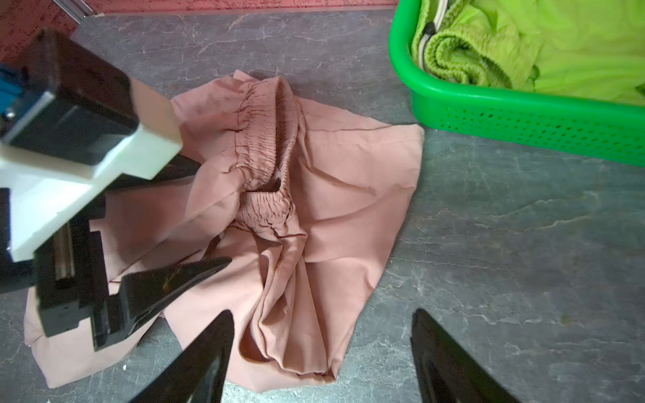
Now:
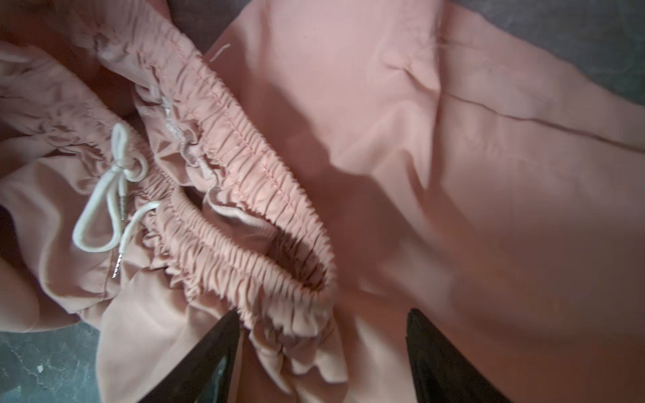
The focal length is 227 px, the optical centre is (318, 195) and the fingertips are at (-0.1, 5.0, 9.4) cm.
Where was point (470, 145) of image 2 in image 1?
[322, 145]
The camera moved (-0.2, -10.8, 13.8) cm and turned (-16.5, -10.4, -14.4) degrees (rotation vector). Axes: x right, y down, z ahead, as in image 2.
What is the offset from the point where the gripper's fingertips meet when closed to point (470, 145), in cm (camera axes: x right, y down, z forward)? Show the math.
In image 1: (322, 145)
Lens distortion: small
With the camera's turn undone = (322, 145) rotated by (16.5, 10.4, 14.4) degrees = (390, 76)
Disparity in x = 390 - 470 = -80 px
Pixels from centre = 390 - 318 = 72 px
Depth = (focal length · move right - pixels from centre · move ahead) / disparity = (227 · (-0.2) - 72 · 13.8) / (-80) = (-45.4 - 993.6) / (-80) = -1039 / (-80) = 13.0 cm
Right of the camera ≈ 8.7 cm
Down from the camera ≈ -2.7 cm
Offset = (right, down, depth) - fingertips = (8.7, -2.7, 13.0) - (-0.1, 5.0, 9.4) = (8.8, -7.7, 3.6) cm
If I closed now, would that point be between the fingertips? no
